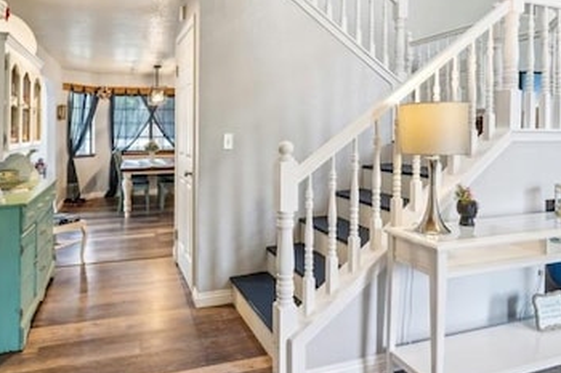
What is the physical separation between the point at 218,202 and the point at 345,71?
4.73ft

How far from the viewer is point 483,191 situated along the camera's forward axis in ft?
8.13

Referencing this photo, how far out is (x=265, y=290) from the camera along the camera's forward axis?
2.86 meters

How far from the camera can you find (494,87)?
9.02 feet

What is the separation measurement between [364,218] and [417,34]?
3.06m

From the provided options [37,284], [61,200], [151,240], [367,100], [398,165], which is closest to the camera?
[398,165]

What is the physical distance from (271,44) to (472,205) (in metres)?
1.75

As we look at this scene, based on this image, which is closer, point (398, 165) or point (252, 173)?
point (398, 165)

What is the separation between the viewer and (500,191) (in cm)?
252

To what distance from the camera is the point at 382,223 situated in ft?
7.80

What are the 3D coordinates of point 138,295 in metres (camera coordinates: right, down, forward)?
(-1.11, 0.83, 3.27)

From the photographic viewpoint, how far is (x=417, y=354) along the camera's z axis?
7.22ft

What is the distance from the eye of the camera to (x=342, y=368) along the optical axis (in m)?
2.22

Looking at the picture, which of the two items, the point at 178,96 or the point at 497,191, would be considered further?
the point at 178,96

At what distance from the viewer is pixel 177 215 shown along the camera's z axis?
4.01m

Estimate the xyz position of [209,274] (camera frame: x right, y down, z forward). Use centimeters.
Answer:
(-52, 62, 305)

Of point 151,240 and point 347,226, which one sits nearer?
point 347,226

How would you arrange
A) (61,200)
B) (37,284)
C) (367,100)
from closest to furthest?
1. (37,284)
2. (367,100)
3. (61,200)

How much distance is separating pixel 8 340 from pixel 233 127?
73.3 inches

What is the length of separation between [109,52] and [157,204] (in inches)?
99.3

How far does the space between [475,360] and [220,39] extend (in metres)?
2.41

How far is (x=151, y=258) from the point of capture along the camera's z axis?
416 cm

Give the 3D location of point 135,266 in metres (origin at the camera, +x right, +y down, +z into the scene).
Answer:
(-1.37, 0.73, 3.92)
